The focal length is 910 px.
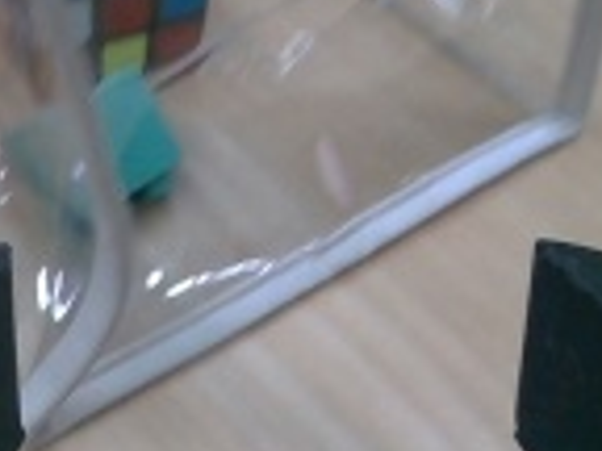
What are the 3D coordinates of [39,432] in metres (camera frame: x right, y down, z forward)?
(-0.059, 0.047, 0.200)

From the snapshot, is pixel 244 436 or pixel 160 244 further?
pixel 160 244

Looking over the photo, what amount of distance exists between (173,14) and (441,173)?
0.092 metres

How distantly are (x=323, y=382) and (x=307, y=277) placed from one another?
2.9 cm

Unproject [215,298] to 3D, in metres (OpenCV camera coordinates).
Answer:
(-0.023, 0.019, 0.235)

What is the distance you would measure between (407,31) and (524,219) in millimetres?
87

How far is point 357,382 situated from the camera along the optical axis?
22.8 cm

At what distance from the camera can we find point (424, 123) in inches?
11.59

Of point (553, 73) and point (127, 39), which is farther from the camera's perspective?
point (553, 73)

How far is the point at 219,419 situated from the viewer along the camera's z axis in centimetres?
21.4

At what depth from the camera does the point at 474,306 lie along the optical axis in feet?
0.820

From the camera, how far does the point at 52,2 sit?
125 mm

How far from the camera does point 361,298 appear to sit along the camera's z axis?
245 mm

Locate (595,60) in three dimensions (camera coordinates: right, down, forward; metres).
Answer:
(0.087, -0.049, 0.284)

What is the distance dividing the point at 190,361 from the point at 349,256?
0.054 meters

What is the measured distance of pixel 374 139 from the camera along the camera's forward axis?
285 mm

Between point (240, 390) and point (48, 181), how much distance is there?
0.083 meters

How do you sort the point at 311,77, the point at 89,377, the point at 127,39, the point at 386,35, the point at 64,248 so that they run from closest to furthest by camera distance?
the point at 89,377
the point at 64,248
the point at 127,39
the point at 311,77
the point at 386,35

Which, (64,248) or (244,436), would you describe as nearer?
(244,436)

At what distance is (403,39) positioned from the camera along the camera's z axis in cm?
32.1

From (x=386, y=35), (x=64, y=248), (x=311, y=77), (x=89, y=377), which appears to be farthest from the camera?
(x=386, y=35)

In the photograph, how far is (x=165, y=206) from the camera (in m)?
0.253

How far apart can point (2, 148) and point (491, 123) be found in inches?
6.02
